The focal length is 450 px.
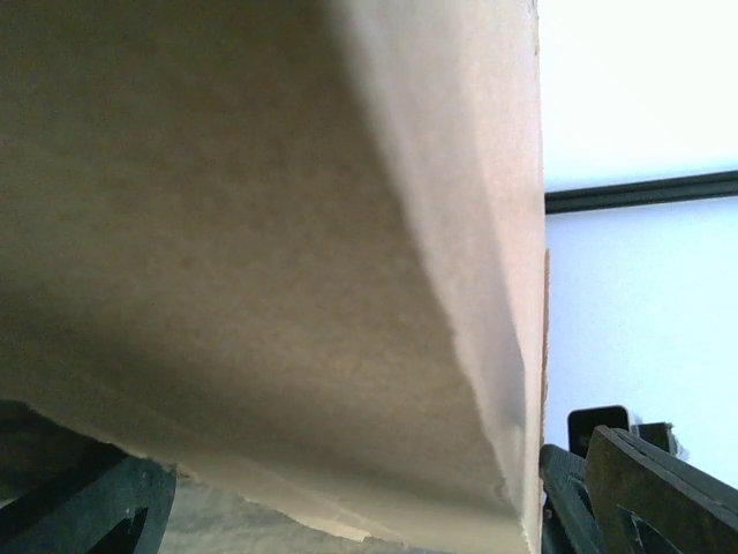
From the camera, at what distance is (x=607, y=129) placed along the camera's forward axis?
0.666m

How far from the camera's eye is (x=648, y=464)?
7.3cm

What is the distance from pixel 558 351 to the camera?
2.288 feet

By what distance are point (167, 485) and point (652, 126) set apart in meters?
0.759

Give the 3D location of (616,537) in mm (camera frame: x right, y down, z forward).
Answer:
(45, 47, 83)

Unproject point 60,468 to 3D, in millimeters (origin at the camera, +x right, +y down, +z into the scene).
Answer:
(-54, 32, 77)

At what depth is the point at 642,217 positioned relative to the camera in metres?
0.737

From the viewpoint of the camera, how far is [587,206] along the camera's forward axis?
2.558ft

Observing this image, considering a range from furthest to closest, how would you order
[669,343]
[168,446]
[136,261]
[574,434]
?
[669,343] → [574,434] → [168,446] → [136,261]

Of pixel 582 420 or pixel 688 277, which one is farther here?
pixel 688 277

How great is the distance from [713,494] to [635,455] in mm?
15

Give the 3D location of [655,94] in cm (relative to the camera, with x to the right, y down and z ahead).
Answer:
(37.6, -24.9, 59.6)

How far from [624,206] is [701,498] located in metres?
0.807

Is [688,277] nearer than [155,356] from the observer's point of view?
No

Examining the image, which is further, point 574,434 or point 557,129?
point 557,129

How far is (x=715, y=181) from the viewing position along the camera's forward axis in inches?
27.71

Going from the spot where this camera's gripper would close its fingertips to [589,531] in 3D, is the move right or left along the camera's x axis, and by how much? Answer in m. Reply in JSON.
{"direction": "right", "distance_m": 0.100}

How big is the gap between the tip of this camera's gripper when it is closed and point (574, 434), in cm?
26.6

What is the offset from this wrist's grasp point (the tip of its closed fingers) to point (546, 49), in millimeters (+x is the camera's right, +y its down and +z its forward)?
(215, -324, 464)

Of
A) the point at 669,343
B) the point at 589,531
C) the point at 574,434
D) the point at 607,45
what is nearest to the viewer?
the point at 589,531

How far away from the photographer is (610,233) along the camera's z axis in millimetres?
747

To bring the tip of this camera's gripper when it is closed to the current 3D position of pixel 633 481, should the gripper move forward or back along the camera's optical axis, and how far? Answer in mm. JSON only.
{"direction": "back", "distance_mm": 18}

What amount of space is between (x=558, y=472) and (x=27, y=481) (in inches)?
8.31

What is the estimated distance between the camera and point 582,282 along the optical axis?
0.730m

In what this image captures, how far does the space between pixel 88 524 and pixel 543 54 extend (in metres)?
0.647

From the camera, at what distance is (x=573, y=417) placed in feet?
1.042

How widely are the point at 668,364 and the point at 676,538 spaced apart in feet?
2.230
